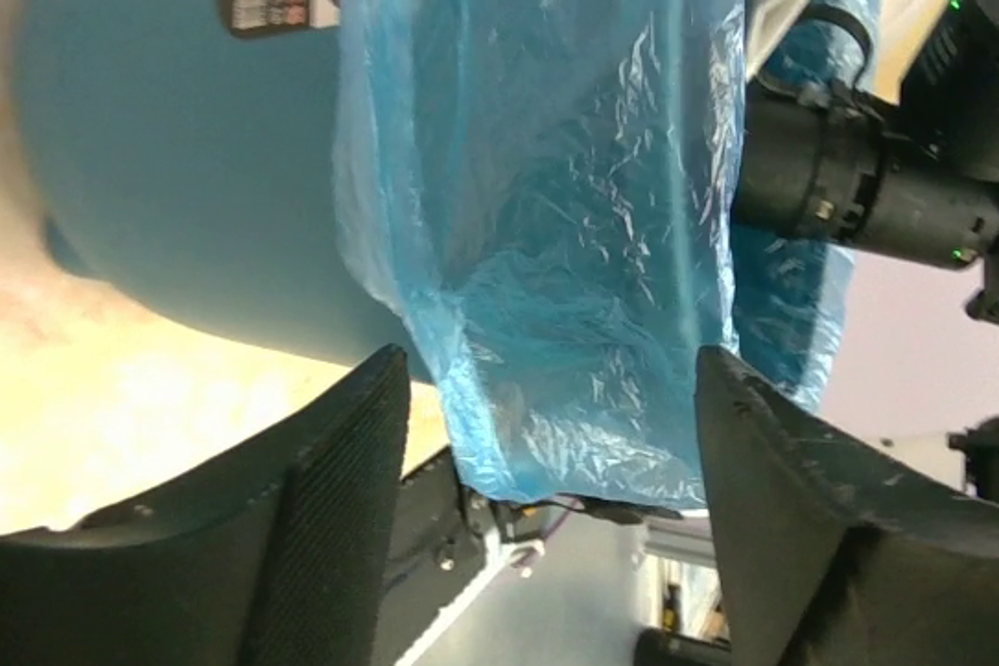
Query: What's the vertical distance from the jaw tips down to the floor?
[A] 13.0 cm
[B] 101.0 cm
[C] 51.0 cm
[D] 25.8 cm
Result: D
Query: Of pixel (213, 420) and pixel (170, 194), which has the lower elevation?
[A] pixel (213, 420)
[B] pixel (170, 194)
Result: A
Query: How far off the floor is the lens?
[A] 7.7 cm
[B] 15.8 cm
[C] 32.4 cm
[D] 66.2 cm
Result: C
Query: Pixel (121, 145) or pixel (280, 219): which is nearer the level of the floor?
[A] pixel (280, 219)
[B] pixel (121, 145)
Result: B
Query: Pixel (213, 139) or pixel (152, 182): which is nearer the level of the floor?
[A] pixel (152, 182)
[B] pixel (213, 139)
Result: A
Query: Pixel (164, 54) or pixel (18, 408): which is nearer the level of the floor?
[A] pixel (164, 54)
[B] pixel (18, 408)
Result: B
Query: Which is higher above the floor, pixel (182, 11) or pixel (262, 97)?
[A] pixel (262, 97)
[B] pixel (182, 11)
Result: A
